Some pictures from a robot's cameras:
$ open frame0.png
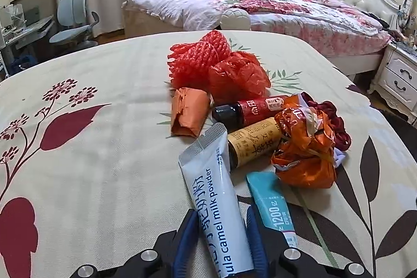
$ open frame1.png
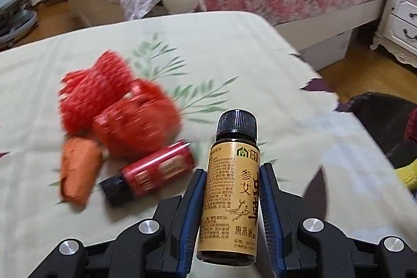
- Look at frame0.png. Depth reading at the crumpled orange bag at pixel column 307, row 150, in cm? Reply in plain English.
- Along the camera's viewing axis, the crumpled orange bag at pixel column 307, row 150 is 12.7 cm out.
